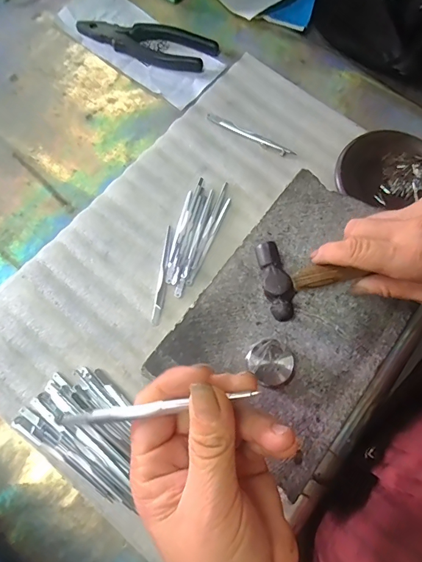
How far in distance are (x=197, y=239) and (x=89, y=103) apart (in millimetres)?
215

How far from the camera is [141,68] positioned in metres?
0.454

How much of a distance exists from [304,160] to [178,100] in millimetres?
161

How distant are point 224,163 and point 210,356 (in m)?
0.224

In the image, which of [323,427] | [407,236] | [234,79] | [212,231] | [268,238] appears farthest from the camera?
[234,79]

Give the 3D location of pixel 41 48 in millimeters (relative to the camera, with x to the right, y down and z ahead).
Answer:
(-205, -281, 459)

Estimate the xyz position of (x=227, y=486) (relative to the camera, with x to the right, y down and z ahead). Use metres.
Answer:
(0.007, 0.092, 0.169)

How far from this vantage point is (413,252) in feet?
0.821

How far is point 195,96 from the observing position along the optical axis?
1.440 feet

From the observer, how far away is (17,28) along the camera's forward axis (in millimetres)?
468

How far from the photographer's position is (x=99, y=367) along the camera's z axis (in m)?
0.352

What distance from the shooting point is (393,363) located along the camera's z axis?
36.4 centimetres

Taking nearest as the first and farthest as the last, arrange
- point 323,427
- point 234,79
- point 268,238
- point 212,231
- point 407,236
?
point 407,236 < point 323,427 < point 268,238 < point 212,231 < point 234,79

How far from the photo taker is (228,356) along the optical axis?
302 mm

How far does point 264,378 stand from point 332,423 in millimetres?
67

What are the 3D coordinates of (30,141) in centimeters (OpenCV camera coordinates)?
(-20.1, -15.6, 42.3)

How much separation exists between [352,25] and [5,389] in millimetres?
546

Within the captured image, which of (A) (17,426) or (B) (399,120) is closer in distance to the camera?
(A) (17,426)

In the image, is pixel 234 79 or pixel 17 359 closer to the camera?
pixel 17 359

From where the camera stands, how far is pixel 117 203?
0.397 metres

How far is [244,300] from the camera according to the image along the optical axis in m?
0.316

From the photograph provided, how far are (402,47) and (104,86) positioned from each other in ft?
1.129
